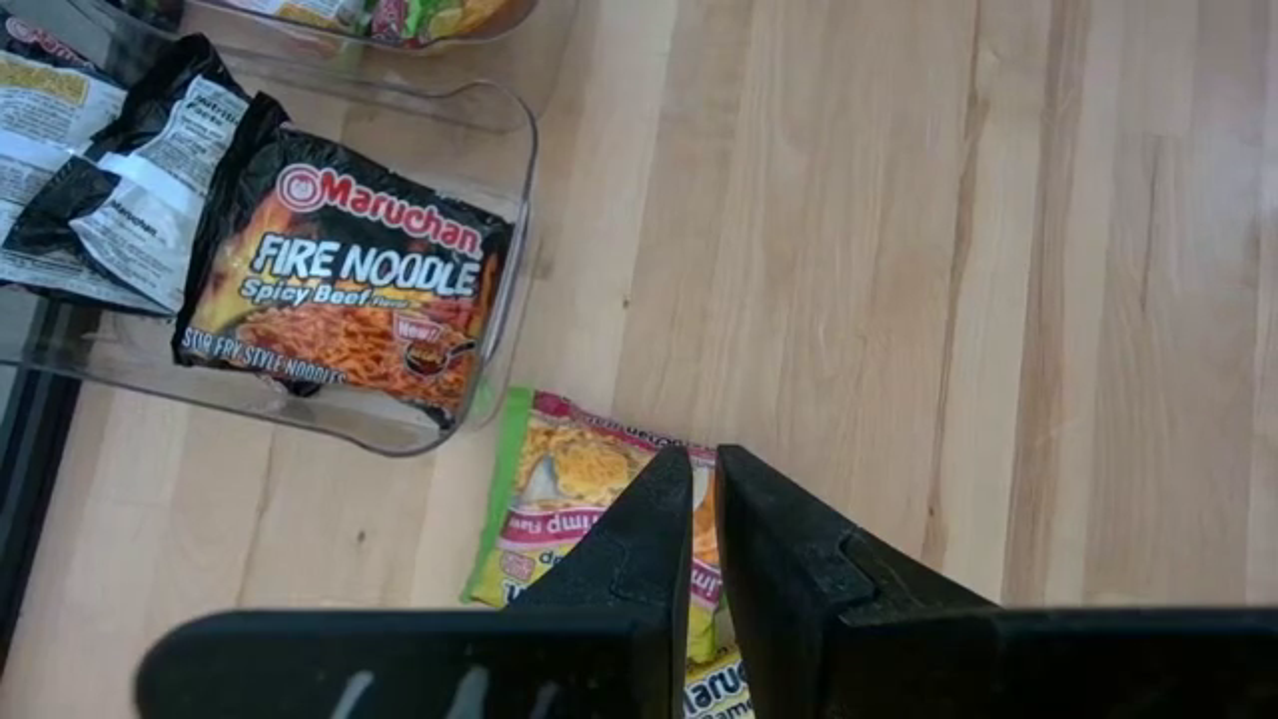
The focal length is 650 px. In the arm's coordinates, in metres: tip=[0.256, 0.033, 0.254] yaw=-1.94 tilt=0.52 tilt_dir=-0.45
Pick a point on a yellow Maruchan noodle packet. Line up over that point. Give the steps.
Yellow Maruchan noodle packet: at (574, 456)
Spot straight below the gripper: (644, 478)
Offset right in the picture ~ -0.038 m
Offset up in the picture ~ 0.011 m
Picture right, in the arm's axes = (cos(yaw), sin(yaw)) = (cos(-1.94), sin(-1.94)) = (-0.361, -0.933)
Picture up, in the arm's axes = (-sin(yaw), cos(yaw)) = (0.933, -0.361)
Move = offset right * picture right + offset up * picture up = -0.038 * (-0.361, -0.933) + 0.011 * (0.933, -0.361) = (0.024, 0.031) m
Target = tip + move = (0.256, 0.033) + (0.024, 0.031) = (0.280, 0.064) m
Distance to move = sqrt(0.024**2 + 0.031**2) = 0.039 m
Lined up before the move (within 0.02 m)? 0.039 >= 0.02, so no
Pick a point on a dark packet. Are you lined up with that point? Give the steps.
Dark packet: at (352, 266)
Spot straight below the gripper: (644, 478)
Offset right in the picture ~ -0.144 m
Offset up in the picture ~ 0.101 m
Picture right, in the arm's axes = (cos(yaw), sin(yaw)) = (cos(-1.94), sin(-1.94)) = (-0.361, -0.933)
Picture up, in the arm's axes = (-sin(yaw), cos(yaw)) = (0.933, -0.361)
Move = offset right * picture right + offset up * picture up = -0.144 * (-0.361, -0.933) + 0.101 * (0.933, -0.361) = (0.146, 0.098) m
Target = tip + move = (0.256, 0.033) + (0.146, 0.098) = (0.402, 0.131) m
Distance to move = sqrt(0.146**2 + 0.098**2) = 0.176 m
Lined up (within 0.02 m)? 0.176 >= 0.02, so no
